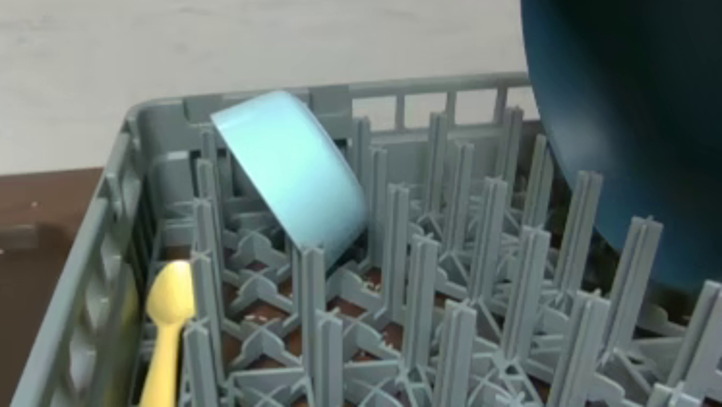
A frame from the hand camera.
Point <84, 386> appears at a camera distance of 23.8cm.
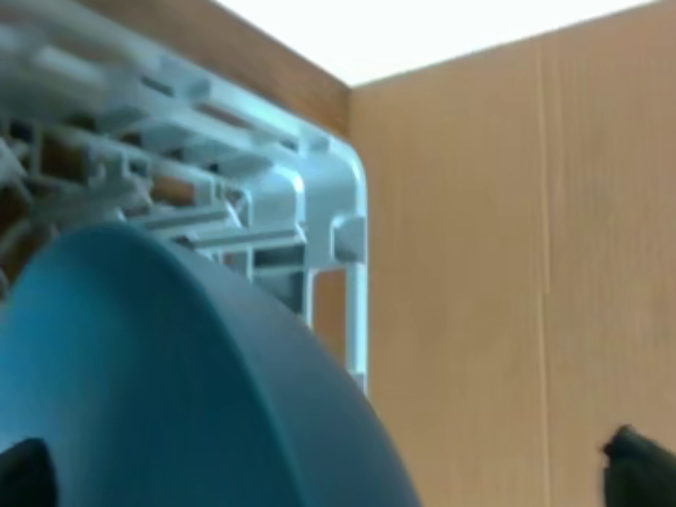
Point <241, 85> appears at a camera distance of 42.6cm.
